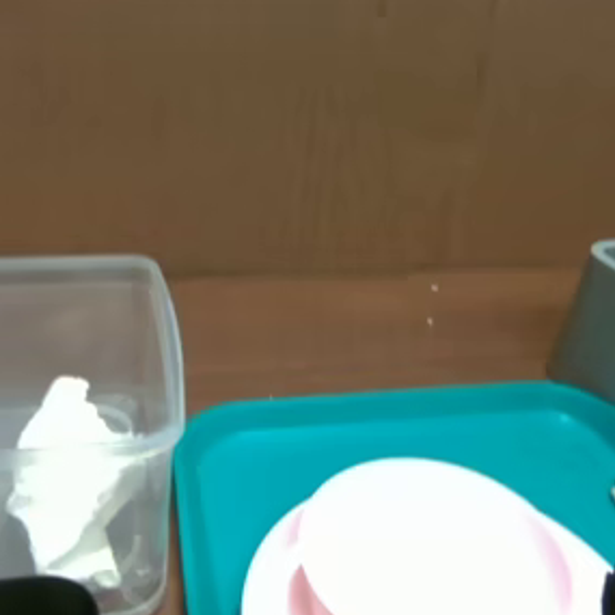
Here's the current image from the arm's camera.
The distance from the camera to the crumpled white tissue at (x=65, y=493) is 28.4 cm.
